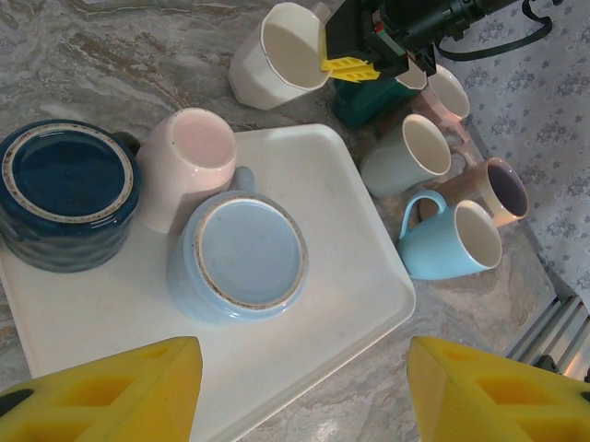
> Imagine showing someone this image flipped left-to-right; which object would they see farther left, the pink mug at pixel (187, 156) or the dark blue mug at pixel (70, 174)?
the pink mug
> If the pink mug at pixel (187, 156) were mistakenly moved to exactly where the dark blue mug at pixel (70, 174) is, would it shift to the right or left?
left
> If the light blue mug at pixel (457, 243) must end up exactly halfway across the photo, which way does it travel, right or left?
left
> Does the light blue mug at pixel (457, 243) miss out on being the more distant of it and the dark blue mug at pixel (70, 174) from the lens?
no
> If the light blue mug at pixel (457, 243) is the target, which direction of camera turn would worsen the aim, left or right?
left
